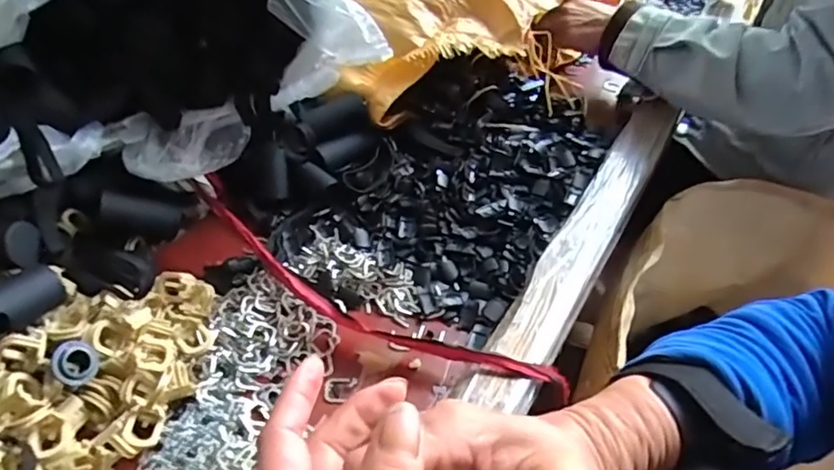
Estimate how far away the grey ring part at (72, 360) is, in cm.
36.7
